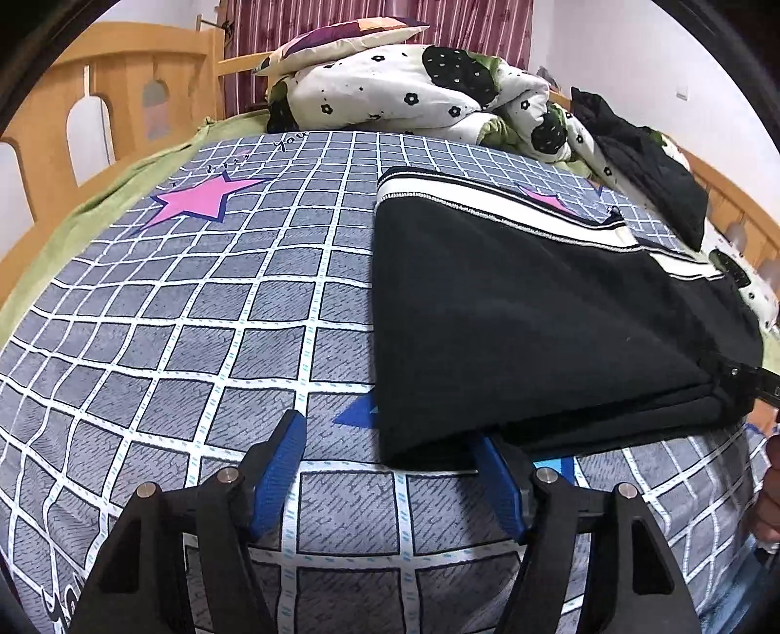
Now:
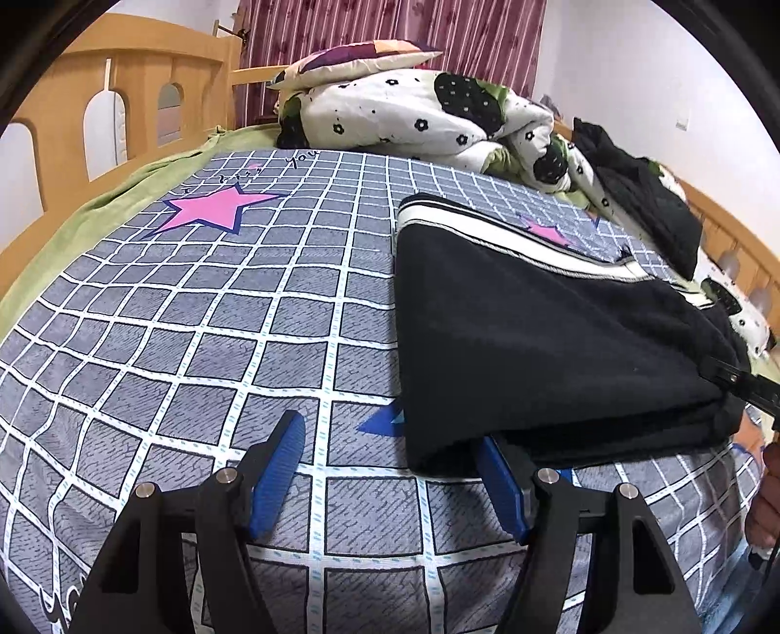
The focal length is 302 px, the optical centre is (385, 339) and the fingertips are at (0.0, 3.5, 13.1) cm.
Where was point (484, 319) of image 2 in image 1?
[465, 293]
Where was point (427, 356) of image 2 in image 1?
[407, 337]
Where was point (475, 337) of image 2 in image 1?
[457, 313]
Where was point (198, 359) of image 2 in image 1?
[177, 352]
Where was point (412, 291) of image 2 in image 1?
[392, 267]
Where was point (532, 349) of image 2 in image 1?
[516, 323]
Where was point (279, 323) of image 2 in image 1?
[257, 309]
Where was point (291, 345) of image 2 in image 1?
[269, 331]
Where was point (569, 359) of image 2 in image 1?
[556, 336]
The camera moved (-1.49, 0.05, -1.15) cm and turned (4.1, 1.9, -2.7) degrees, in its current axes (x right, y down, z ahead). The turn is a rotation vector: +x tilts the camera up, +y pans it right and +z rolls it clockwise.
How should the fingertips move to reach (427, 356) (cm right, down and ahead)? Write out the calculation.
Match in image 1: (407, 337)
Lens distortion: small
Corrected for the turn = (407, 337) rotated by (-4.1, -1.9, 2.7) degrees = (397, 359)
Parallax in x = 397 - 427 = -30 px
Pixels from centre = 397 - 385 = 12 px
Depth = (focal length · move right - pixels from centre · move ahead) / parallax = (302 · (-1.49) - 12 · (-1.15)) / (-30) = (-449.98 - (-13.8)) / (-30) = -436.18 / (-30) = 14.5 cm
Right of the camera = (x - centre x) · depth / focal length = (427 - 385) · 14.5 / 302 = 2.0 cm
Down from the camera = (y - centre y) · depth / focal length = (356 - 339) · 14.5 / 302 = 0.8 cm
Offset = (right, down, depth) - fingertips = (2.0, 0.8, 14.5) - (0.0, 3.5, 13.1) = (2.0, -2.7, 1.4) cm
Is that point where the fingertips would close? no
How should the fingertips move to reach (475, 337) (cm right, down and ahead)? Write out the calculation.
Match in image 1: (457, 313)
Lens distortion: small
Corrected for the turn = (457, 313) rotated by (-4.1, -1.9, 2.7) degrees = (447, 338)
Parallax in x = 447 - 475 = -28 px
Pixels from centre = 447 - 385 = 62 px
Depth = (focal length · move right - pixels from centre · move ahead) / parallax = (302 · (-1.49) - 62 · (-1.15)) / (-28) = (-449.98 - (-71.3)) / (-28) = -378.68 / (-28) = 13.5 cm
Right of the camera ≈ 4.2 cm
Down from the camera ≈ -0.1 cm
Offset = (right, down, depth) - fingertips = (4.2, -0.1, 13.5) - (0.0, 3.5, 13.1) = (4.2, -3.6, 0.4) cm
Is that point where the fingertips would close? no
